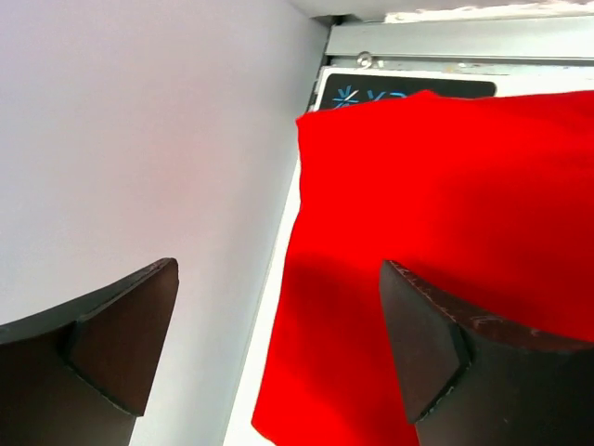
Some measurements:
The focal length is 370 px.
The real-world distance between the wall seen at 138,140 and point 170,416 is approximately 23 cm.
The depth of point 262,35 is 25 cm.
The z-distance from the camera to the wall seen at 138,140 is 21 cm.
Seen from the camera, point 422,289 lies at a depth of 11 cm.
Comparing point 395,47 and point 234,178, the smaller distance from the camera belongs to point 395,47.
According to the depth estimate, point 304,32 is 27 cm from the camera.
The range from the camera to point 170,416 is 30 cm.
